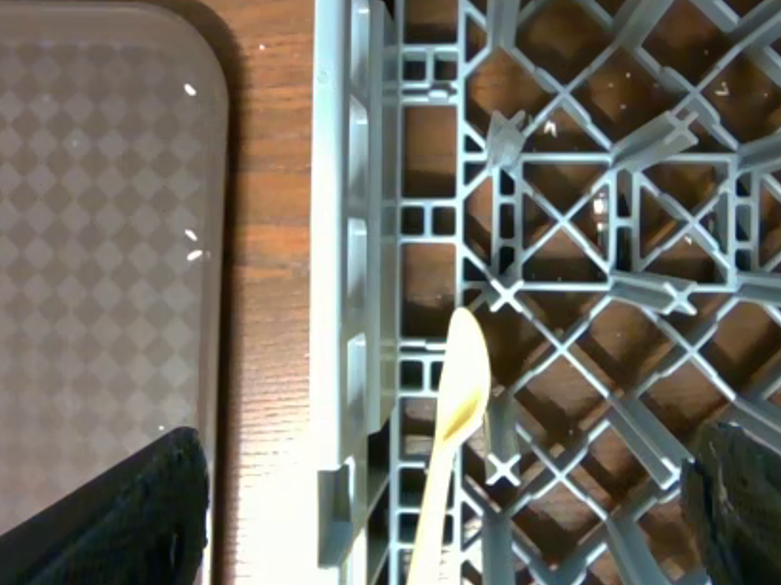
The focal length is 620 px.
Operator: Check: the spoon lies to the left of the end effector?
Robot: no
Operator: From the tips of the fingers, how far forward along the approach axis is the spoon?
Robot: 0.135 meters
